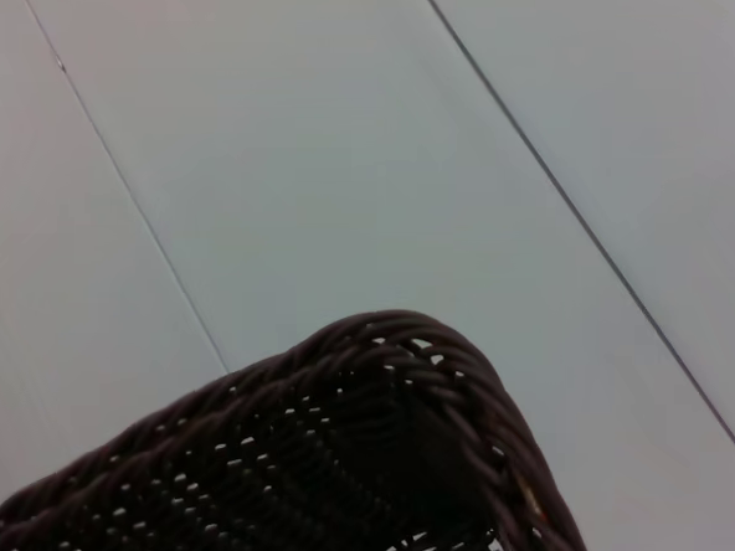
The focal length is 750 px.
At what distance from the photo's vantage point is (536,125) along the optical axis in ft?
1.56

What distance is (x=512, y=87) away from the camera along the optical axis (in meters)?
0.48

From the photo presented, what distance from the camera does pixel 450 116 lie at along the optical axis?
19.19 inches

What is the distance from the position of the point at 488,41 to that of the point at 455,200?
0.357ft

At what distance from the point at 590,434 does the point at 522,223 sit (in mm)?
131

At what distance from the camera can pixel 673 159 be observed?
431 mm

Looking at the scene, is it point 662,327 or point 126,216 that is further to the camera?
point 126,216

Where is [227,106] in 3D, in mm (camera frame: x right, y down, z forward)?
(-102, -124, 554)

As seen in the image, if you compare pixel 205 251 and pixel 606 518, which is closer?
pixel 606 518

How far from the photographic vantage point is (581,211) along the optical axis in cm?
45.9

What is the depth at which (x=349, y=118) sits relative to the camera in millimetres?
512

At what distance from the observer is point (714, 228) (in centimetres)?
41.9

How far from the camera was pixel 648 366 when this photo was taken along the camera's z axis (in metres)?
0.42

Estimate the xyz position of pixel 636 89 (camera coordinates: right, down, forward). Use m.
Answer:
(0.157, -0.109, 0.440)

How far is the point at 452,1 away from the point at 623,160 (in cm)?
16.0

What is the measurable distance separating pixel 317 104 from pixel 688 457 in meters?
0.32

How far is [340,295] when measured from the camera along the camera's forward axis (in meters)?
0.51

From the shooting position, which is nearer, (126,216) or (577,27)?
(577,27)

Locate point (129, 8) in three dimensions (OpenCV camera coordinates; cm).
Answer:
(-18.6, -21.0, 59.8)

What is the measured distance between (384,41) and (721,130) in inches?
8.70

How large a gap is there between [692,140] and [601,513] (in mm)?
218
